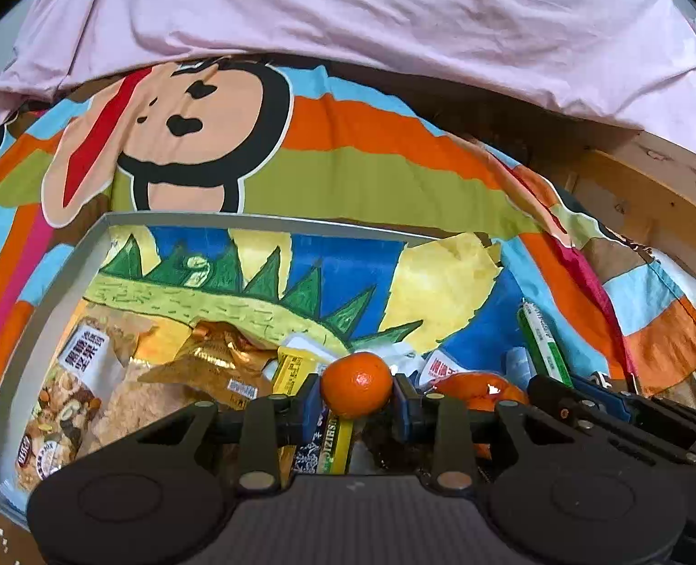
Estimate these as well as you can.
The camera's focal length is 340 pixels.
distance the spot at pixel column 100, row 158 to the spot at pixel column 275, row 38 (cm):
28.6
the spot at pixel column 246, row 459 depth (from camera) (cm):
6.4
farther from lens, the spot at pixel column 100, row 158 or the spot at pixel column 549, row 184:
spot at pixel column 549, row 184
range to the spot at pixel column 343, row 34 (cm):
36.5
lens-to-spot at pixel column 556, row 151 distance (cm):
49.6
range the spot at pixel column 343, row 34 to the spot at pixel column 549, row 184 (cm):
34.5
